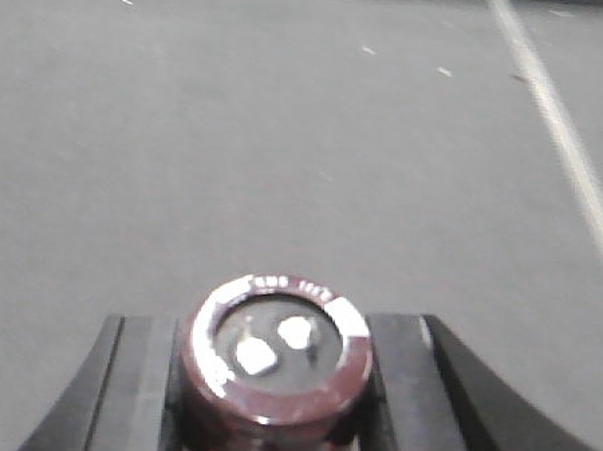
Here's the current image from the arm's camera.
Q1. From where this photo was taken, how far away is the spot at <449, 192> (inches)? Format: JSON
A1. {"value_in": 25.6}

Q2. How far into the scene is the spot at <26, 194>, counting from the camera (inches)? Format: JSON
A2. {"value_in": 22.2}

Q3. the camera and the dark red cylinder more than 9 inches apart? Format: JSON
A3. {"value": false}

